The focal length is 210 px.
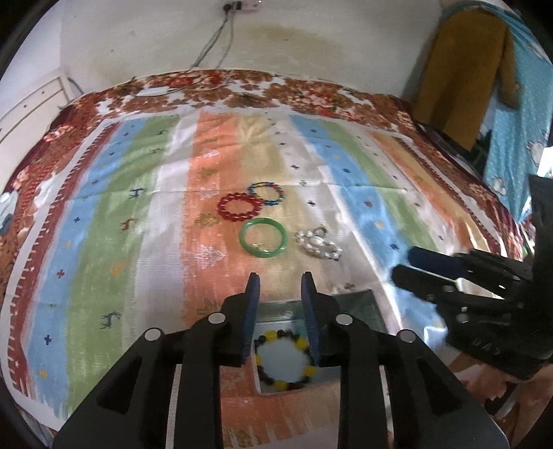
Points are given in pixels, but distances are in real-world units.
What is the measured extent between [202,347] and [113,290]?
0.840 feet

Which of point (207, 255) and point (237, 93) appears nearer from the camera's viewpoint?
point (207, 255)

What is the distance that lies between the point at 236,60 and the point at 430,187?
1.009 metres

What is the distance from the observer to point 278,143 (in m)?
0.537

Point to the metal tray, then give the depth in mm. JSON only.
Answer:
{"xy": [356, 304], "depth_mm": 218}

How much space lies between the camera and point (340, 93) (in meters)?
0.922

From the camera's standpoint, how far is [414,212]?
0.472m

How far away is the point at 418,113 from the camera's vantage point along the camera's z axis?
915mm

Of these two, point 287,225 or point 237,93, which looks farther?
point 237,93

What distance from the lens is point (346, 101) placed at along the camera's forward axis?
2.952 feet

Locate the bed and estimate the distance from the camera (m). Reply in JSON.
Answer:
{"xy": [138, 207], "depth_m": 0.315}

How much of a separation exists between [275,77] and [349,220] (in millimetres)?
861

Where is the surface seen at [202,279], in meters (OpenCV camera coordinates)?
(-0.105, 0.068, 0.265)

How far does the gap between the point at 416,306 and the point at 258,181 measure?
37.8cm

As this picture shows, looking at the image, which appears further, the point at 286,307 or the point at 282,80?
the point at 282,80

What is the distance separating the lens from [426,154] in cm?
81.2

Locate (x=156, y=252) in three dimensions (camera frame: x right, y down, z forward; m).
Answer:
(-0.181, 0.036, 0.270)

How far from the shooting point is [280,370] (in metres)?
0.203

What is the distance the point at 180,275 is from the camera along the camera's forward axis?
259mm
